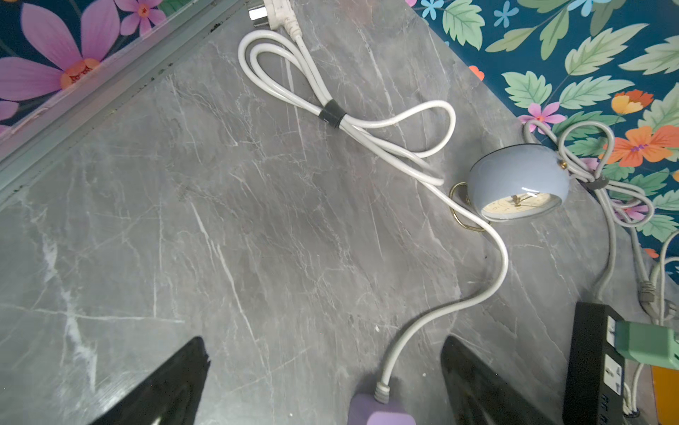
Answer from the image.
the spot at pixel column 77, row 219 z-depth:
7 inches
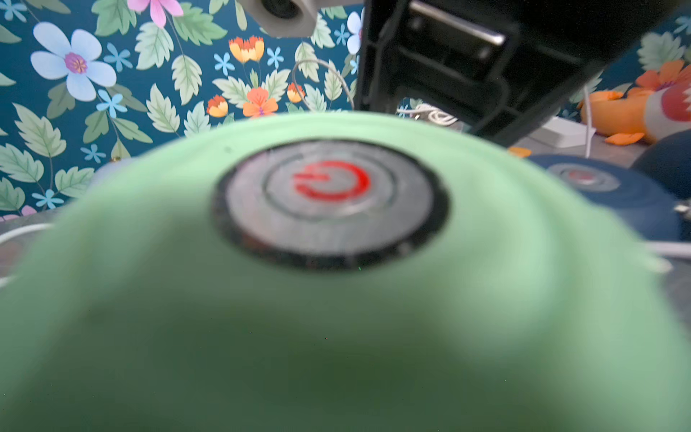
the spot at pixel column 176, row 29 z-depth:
15 inches
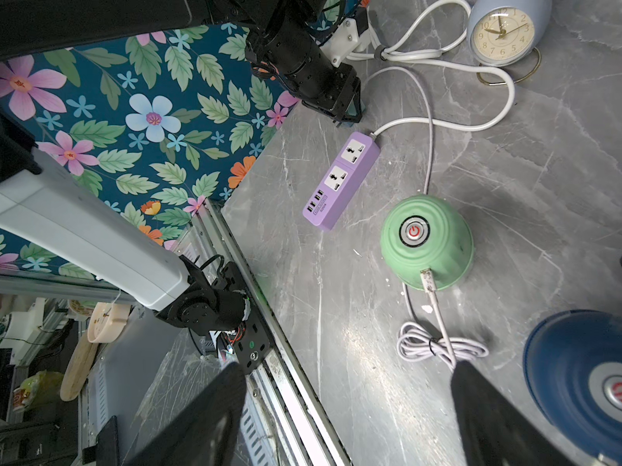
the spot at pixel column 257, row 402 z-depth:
17 inches
